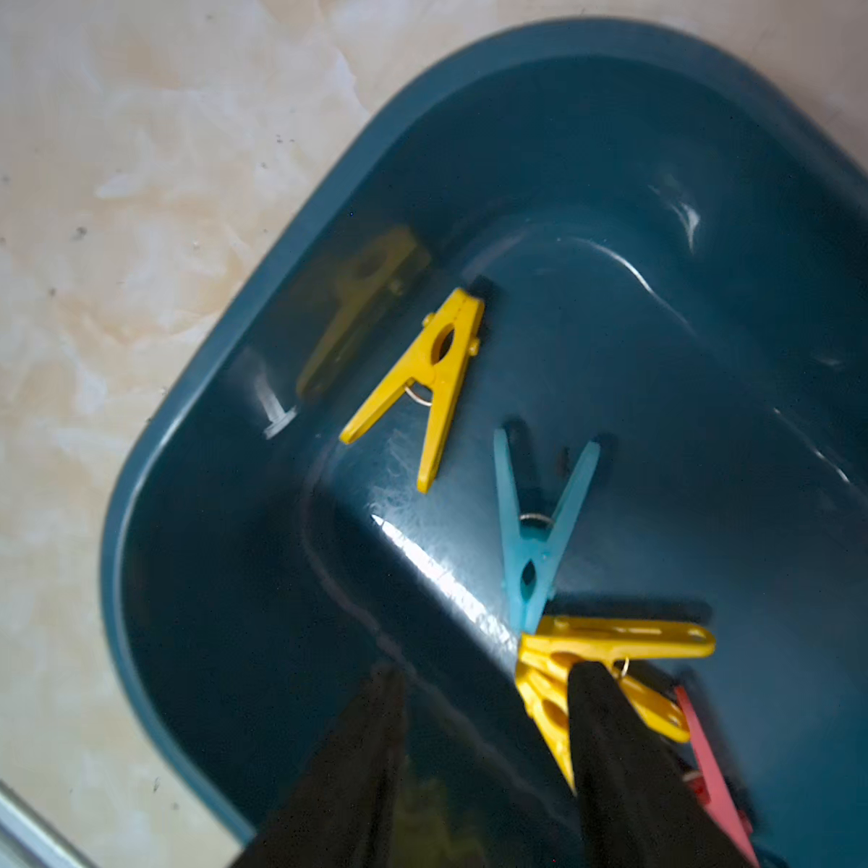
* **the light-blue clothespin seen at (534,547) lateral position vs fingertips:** 1.6 cm right
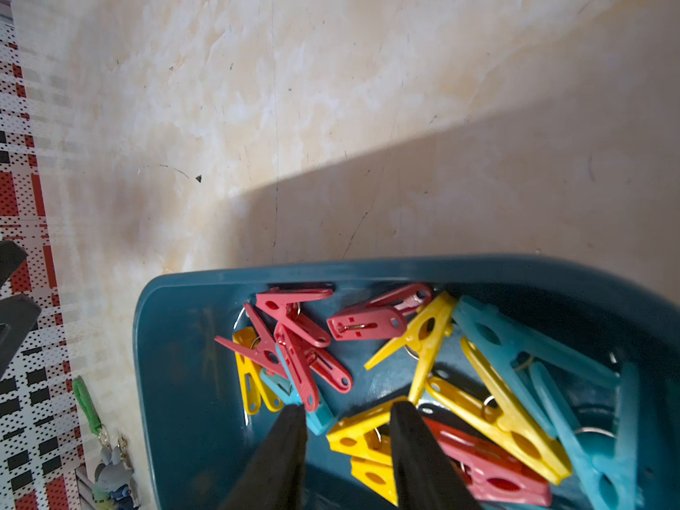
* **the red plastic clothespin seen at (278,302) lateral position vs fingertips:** 4.0 cm left
